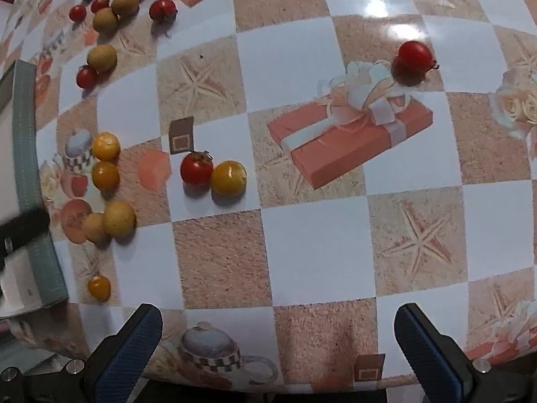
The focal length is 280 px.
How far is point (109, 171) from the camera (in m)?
0.178
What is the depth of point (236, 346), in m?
0.182
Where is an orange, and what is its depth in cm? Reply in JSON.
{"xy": [105, 175], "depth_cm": 17.6}
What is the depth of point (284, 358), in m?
0.177
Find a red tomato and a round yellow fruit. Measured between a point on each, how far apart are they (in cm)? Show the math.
Red tomato: at (197, 165), depth ≈ 16.0 cm
Round yellow fruit: at (120, 219), depth ≈ 17.5 cm
Offset across the image ≈ 7.1 cm
Depth offset = 17.5 − 16.0 = 1.5 cm
Total distance = √(offset across the image² + depth offset²) = √(7.1² + 1.5²) = 7.3 cm
